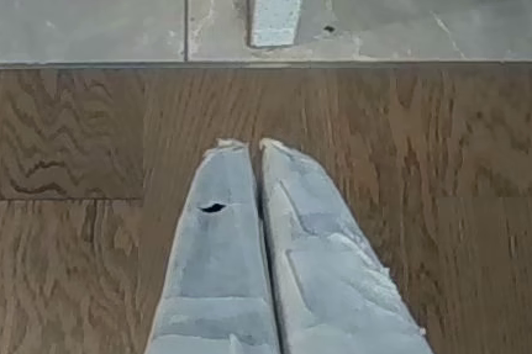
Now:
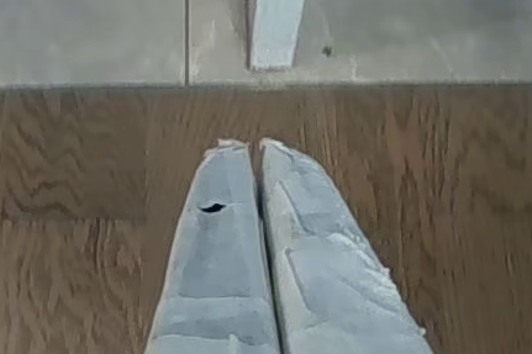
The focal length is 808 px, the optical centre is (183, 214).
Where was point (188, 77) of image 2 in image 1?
[187, 54]
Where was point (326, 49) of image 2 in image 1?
[329, 27]
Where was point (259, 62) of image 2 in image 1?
[260, 40]
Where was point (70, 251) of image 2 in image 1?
[67, 232]
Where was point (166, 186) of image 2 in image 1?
[163, 166]
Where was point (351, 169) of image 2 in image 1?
[353, 150]
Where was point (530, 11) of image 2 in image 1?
out of view
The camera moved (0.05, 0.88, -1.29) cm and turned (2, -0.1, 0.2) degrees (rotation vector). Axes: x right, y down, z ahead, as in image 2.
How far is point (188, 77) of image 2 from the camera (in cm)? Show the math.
Match in image 1: (187, 54)
Lens distortion: small
Corrected for the turn = (187, 54) rotated by (-2, 0.1, -0.2) degrees = (188, 83)
Parallax in y = 83 - 77 = 6 px, too small to triangulate
Depth ≈ 79.1 cm
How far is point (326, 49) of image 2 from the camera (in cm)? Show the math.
Match in image 1: (329, 27)
Lens distortion: small
Corrected for the turn = (329, 27) rotated by (-2, 0.1, -0.2) degrees = (329, 56)
Parallax in y = 56 - 49 = 7 px, too small to triangulate
Depth ≈ 79.8 cm
